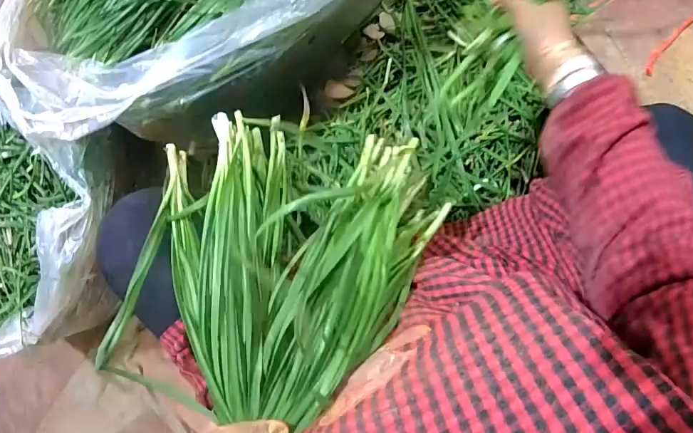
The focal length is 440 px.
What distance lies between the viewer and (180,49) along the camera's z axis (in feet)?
1.52

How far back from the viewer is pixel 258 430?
0.31 m

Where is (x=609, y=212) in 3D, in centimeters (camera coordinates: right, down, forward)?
(18.8, -0.8, 27.2)

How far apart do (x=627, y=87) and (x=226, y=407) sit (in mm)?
413

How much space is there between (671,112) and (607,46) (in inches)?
5.87

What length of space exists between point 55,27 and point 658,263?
2.571 ft

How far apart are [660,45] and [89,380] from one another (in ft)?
4.17

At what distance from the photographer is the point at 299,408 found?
0.33 m

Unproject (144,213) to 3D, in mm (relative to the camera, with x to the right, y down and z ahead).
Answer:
(-191, -7, 385)

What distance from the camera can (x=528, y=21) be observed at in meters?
0.35

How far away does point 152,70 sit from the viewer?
0.47 meters

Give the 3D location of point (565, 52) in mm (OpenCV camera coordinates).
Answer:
(192, -150, 334)

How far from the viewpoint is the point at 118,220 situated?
381 millimetres

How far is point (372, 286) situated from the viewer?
34.7 centimetres

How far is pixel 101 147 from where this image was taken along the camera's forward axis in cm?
56.8

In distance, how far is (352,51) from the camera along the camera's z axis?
68.0 cm
